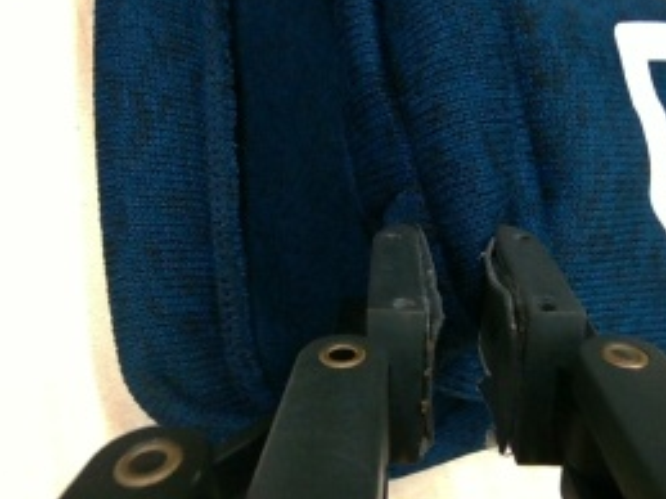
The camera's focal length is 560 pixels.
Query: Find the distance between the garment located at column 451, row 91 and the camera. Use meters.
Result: 0.12 m.
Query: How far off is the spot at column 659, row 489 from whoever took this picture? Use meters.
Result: 0.05 m.
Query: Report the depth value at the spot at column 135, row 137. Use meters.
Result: 0.12 m.
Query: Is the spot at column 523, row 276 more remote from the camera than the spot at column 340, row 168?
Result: No.
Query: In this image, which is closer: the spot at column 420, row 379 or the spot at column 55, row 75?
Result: The spot at column 420, row 379.
